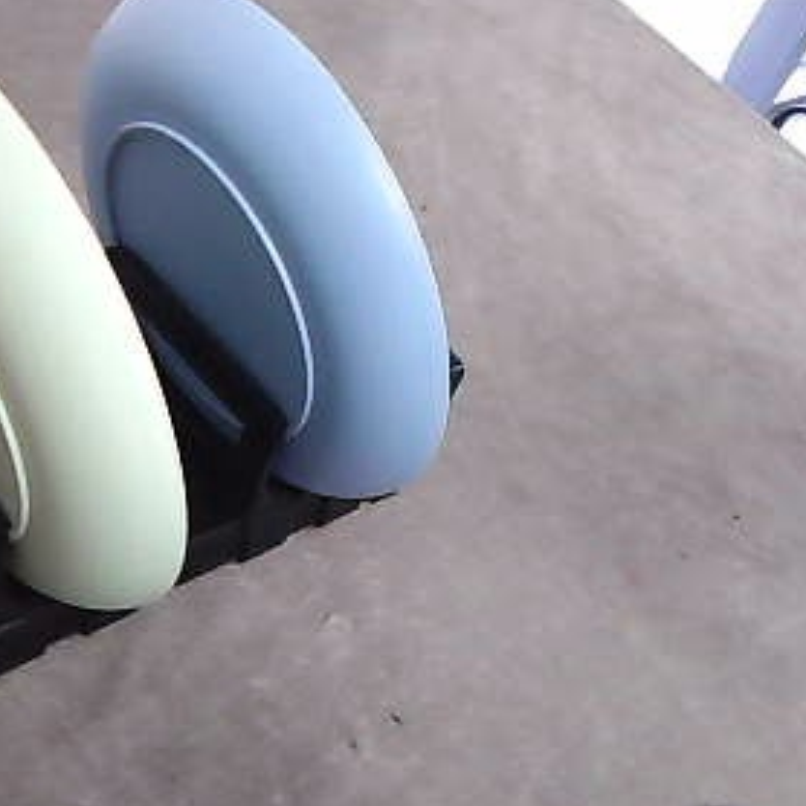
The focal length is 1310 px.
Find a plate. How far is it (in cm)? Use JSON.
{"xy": [236, 169], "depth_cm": 41.2}
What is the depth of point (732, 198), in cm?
87.8
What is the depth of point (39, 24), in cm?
72.7
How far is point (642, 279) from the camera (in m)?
0.775
